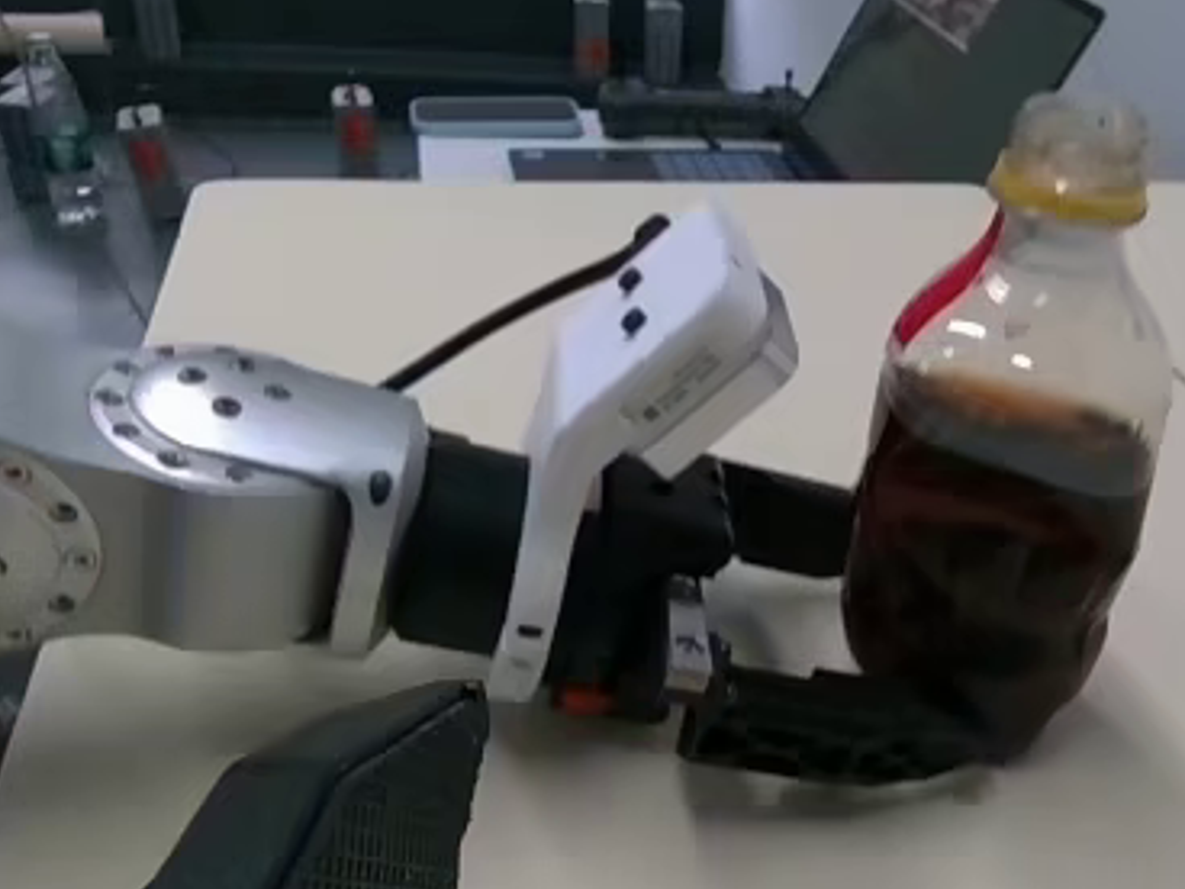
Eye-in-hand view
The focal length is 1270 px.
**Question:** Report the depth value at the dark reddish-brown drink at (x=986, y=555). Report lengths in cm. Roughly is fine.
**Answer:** 28 cm.

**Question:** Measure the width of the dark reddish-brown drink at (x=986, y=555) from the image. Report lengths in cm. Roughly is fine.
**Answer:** 6 cm.

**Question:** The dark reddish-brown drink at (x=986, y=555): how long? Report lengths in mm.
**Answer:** 141 mm.

